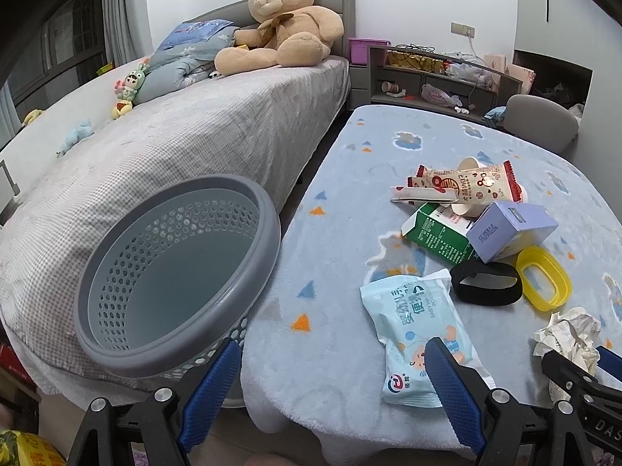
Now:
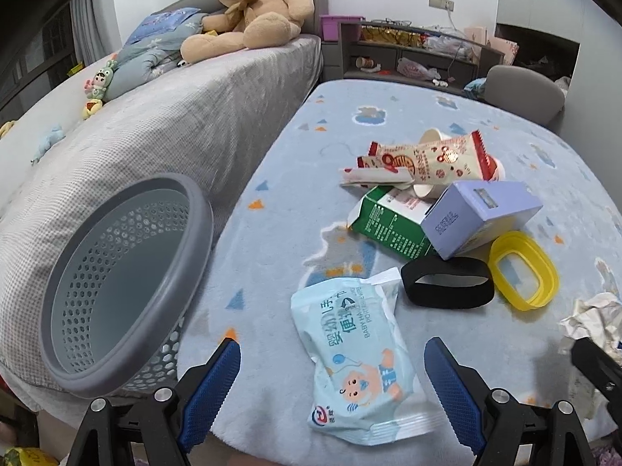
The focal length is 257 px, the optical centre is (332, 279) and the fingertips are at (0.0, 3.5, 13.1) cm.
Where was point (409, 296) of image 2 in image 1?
[456, 293]
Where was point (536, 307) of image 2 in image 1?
[555, 308]
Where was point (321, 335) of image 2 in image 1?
[395, 316]
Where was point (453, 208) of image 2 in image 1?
[493, 221]
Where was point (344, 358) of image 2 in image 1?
[414, 335]
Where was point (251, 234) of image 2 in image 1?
[315, 236]
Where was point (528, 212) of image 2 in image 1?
[546, 230]
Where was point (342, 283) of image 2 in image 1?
[403, 279]
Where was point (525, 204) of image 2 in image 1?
[545, 222]
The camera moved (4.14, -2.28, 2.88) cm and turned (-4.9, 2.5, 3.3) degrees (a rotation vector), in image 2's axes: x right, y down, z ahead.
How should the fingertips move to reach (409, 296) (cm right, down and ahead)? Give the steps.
Match in image 1: (456, 293)
Lens distortion: too large to triangulate
Depth ≈ 16.7 cm
Right of the camera ≈ 5.2 cm
Down from the camera ≈ 1.2 cm
From the fingertips = (right, down, depth) - fingertips = (5.2, 1.2, 16.7) - (0.0, 3.5, 13.1) = (5.2, -2.3, 3.6) cm
Would closing now pinch that exact spot? no
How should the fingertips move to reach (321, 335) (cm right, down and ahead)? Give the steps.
Match in image 1: (395, 316)
Lens distortion: small
Corrected for the turn = (395, 316) rotated by (4.9, -2.5, -3.3) degrees = (384, 290)
Disparity in x = 384 - 321 = 63 px
Pixels from centre = 384 - 332 = 52 px
Depth = (focal length * move right - pixels from centre * move ahead) / disparity = (257 * 4.14 - 52 * 2.88) / 63 = (1063.98 - 149.76) / 63 = 914.22 / 63 = 14.5 cm
Right of the camera = (x - centre x) * depth / focal length = (321 - 332) * 14.5 / 257 = -0.6 cm
Down from the camera = (y - centre y) * depth / focal length = (335 - 279) * 14.5 / 257 = 3.2 cm
From the fingertips = (right, down, depth) - fingertips = (-0.6, 3.2, 14.5) - (0.0, 3.5, 13.1) = (-0.6, -0.3, 1.4) cm
Would closing now pinch that exact spot? maybe
